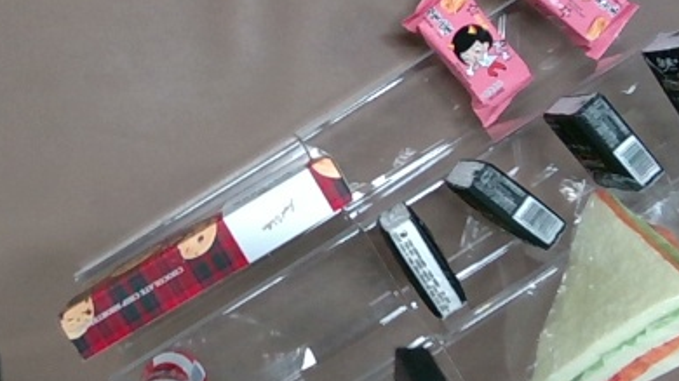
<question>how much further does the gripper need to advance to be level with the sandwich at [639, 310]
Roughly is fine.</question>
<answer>approximately 22 centimetres</answer>
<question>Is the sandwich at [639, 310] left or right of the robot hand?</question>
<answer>right</answer>
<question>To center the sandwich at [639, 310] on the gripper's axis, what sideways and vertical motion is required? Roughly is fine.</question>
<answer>23 centimetres to the right / 8 centimetres down</answer>
